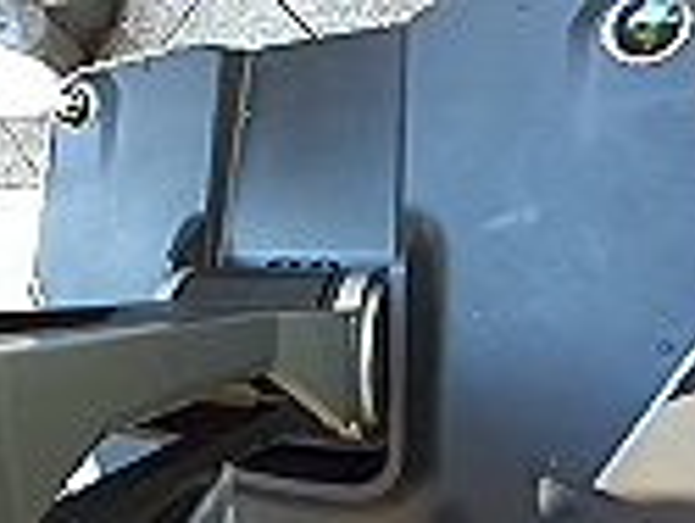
How much distance separates the camera from pixel column 564, row 125 in cm?
Answer: Approximately 39.5 centimeters.
With pixel column 364, row 431 as zero, what's the depth of pixel column 430, row 153 in cm?
Answer: About 7.5 centimeters.
Pixel column 297, row 47 — depth in cm?
Answer: 51.7 centimeters, roughly.
farther from camera: pixel column 58, row 258 or pixel column 592, row 286?
Answer: Pixel column 58, row 258, it's more distant.
